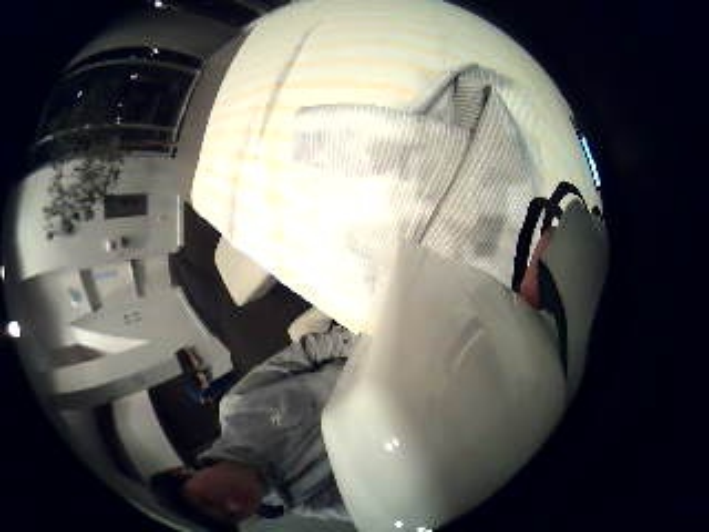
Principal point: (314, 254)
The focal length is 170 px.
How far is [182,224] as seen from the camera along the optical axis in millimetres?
2153

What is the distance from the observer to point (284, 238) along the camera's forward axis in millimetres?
329

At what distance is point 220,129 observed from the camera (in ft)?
1.358

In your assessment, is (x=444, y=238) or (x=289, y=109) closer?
(x=444, y=238)

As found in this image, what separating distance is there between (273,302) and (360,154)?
123.5 cm

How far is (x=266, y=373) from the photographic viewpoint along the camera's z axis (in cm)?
41.5

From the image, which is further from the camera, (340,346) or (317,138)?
(340,346)

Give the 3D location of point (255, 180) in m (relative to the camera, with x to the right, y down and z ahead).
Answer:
(-0.130, -0.164, 0.351)

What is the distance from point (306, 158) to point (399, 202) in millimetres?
123

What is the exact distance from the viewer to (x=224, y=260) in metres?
1.059

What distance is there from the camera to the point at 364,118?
141 millimetres

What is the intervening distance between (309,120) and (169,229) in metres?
2.867

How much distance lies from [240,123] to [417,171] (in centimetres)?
45.0

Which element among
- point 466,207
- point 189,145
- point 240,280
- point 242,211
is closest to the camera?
point 466,207

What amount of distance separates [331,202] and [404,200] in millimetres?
110

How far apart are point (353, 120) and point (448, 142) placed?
0.101 m

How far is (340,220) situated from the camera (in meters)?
0.255

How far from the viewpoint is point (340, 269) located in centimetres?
27.3

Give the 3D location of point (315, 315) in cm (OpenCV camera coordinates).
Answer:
(0.5, 26.3, 70.7)

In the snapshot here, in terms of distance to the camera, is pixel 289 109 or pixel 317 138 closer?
pixel 317 138

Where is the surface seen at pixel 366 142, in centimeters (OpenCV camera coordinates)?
(5.5, -11.7, 15.6)

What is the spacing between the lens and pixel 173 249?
223.8 cm

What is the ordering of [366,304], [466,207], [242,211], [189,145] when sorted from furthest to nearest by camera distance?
1. [189,145]
2. [242,211]
3. [366,304]
4. [466,207]
